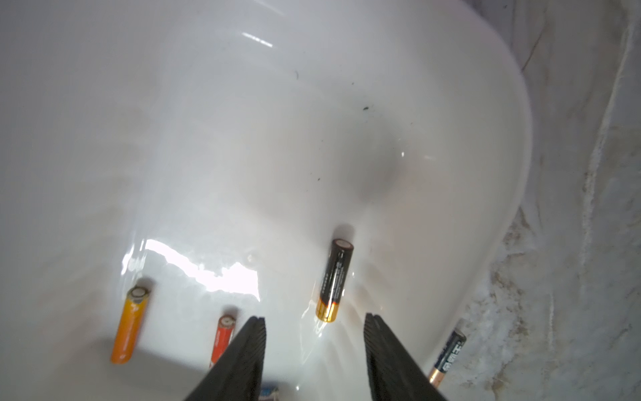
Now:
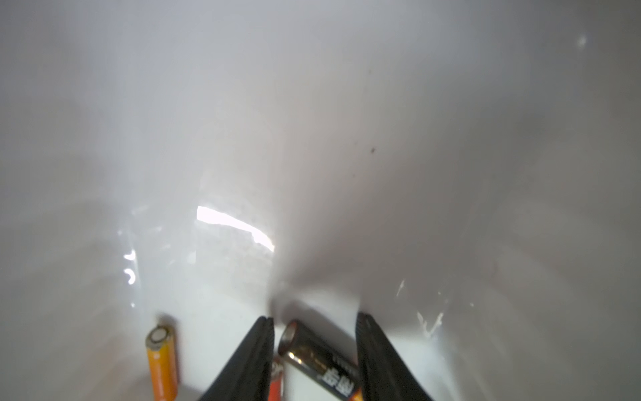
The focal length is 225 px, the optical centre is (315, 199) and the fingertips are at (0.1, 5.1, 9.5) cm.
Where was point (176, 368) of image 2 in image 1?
[139, 328]
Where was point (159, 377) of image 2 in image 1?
[129, 330]
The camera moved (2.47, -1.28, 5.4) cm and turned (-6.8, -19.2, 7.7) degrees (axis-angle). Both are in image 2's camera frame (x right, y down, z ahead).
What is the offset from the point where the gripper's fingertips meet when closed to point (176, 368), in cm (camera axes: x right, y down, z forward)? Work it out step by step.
In image 1: (139, 328)
Lens distortion: small
Without the rotation = (139, 328) rotated by (6.8, 19.2, -7.7) degrees = (256, 291)
Shift in x = 256 - 176 = 80 px
Pixels from centre = 256 - 315 = -59 px
Depth = (focal length * move right - pixels from centre * move ahead) / shift = (225 * 2.47 - (-59) * 5.4) / 80 = (555.75 - (-318.6)) / 80 = 874.35 / 80 = 10.9 cm
Right of the camera ≈ -6.8 cm
Down from the camera ≈ 7.6 cm
Offset = (right, down, depth) - fingertips = (-6.8, 7.6, 10.9) - (0.1, 5.1, 9.5) = (-6.9, 2.5, 1.4) cm
If I closed now, would that point be between the fingertips? no
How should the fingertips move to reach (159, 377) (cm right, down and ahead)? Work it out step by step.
In image 1: (129, 330)
Lens distortion: small
Without the rotation = (129, 330) rotated by (6.8, 19.2, -7.7) degrees = (250, 292)
Shift in x = 250 - 159 = 91 px
Pixels from centre = 250 - 315 = -65 px
Depth = (focal length * move right - pixels from centre * move ahead) / shift = (225 * 2.47 - (-65) * 5.4) / 91 = (555.75 - (-351)) / 91 = 906.75 / 91 = 10.0 cm
Right of the camera ≈ -6.9 cm
Down from the camera ≈ 7.4 cm
Offset = (right, down, depth) - fingertips = (-6.9, 7.4, 10.0) - (0.1, 5.1, 9.5) = (-7.0, 2.3, 0.5) cm
If I closed now, would that point be between the fingertips? no
